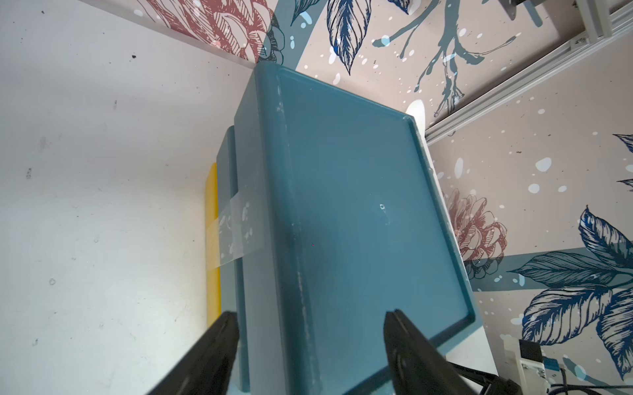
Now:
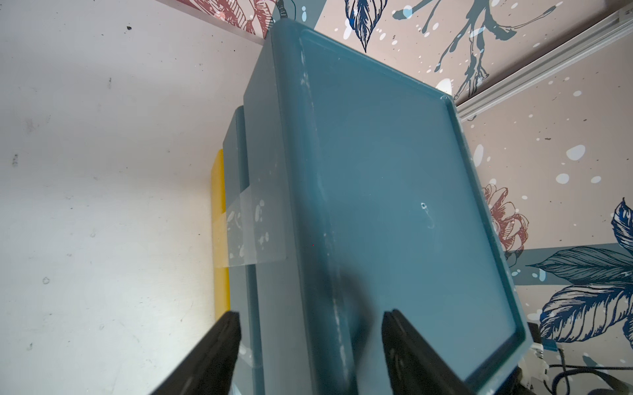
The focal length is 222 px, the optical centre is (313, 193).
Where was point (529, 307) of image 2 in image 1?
[512, 312]
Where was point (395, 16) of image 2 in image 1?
[374, 44]
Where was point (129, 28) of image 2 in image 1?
[133, 56]
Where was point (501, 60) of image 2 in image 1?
[474, 81]
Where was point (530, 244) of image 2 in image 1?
[509, 251]
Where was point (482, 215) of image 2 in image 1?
[439, 216]
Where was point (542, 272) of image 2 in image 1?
[521, 277]
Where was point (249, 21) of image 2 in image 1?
[242, 48]
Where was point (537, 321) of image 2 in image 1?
[520, 325]
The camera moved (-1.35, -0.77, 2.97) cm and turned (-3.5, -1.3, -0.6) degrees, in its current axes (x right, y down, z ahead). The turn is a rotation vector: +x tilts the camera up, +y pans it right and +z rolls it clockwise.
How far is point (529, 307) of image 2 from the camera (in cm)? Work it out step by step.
Match in image 1: (512, 312)
Lens distortion: small, but non-square pixels can throw off triangulation
Estimated depth ≈ 59.0 cm
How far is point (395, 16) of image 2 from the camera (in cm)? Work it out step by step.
Match in image 1: (374, 44)
Lens distortion: small, but non-square pixels can throw off triangulation
Estimated depth ≈ 46.0 cm
